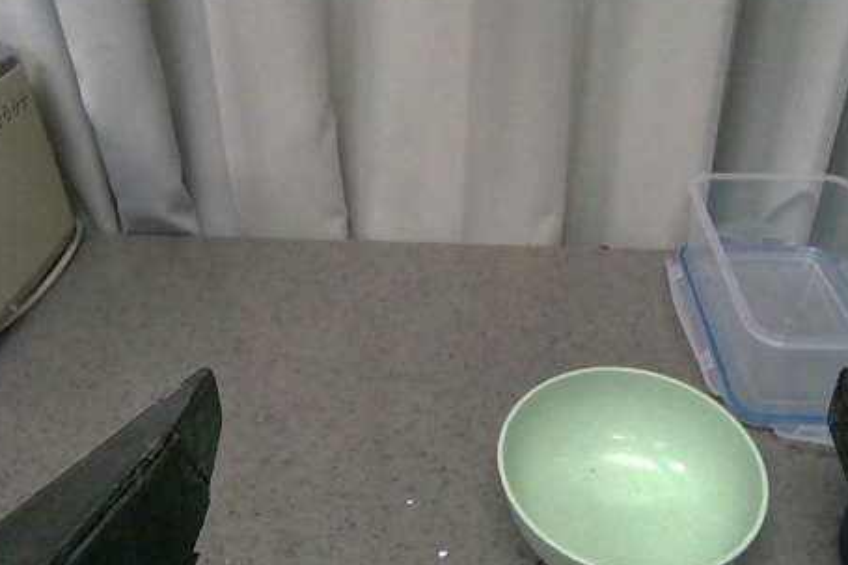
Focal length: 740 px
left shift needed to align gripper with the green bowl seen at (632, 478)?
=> Nope.
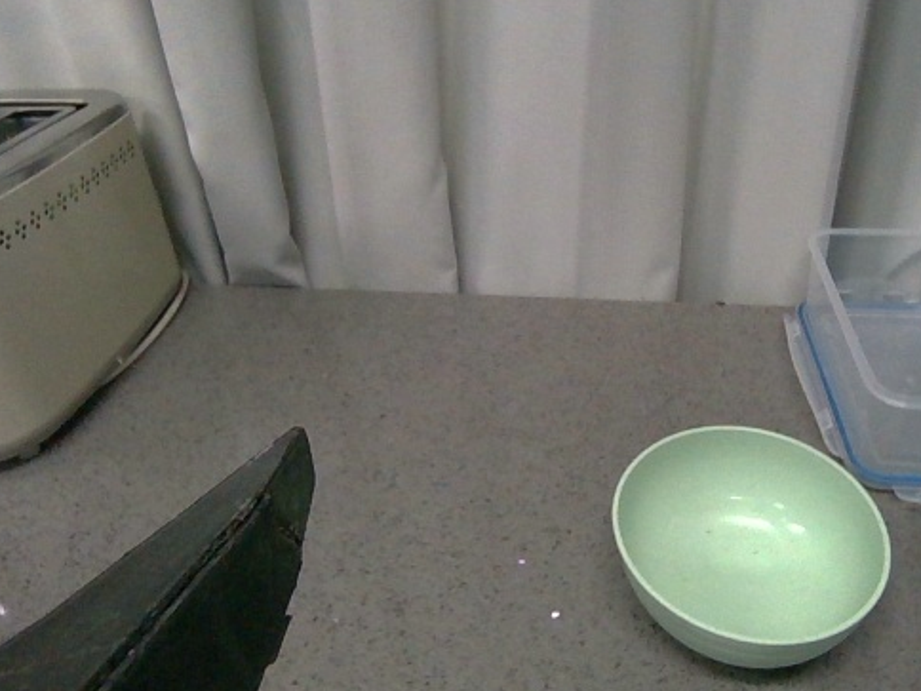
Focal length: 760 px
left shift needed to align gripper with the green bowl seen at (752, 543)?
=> Nope.
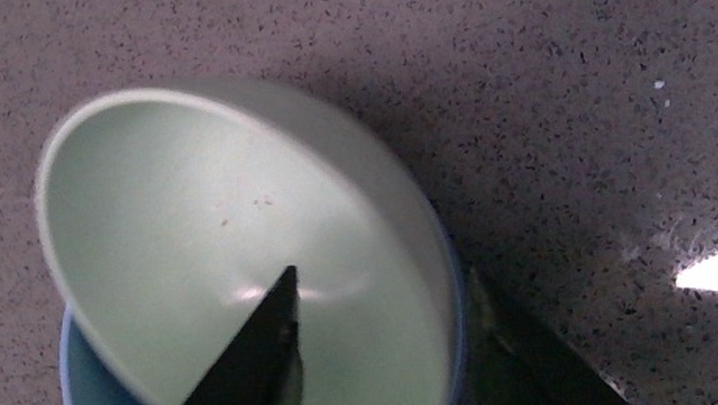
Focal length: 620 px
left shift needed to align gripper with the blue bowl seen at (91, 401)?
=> Yep.
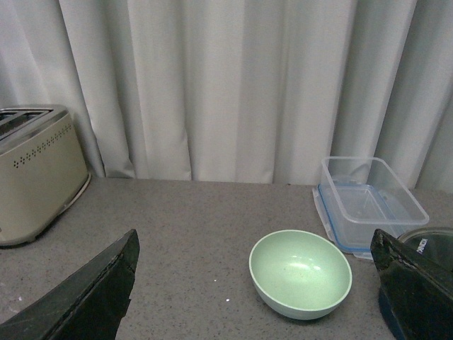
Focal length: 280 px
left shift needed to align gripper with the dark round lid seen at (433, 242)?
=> Nope.
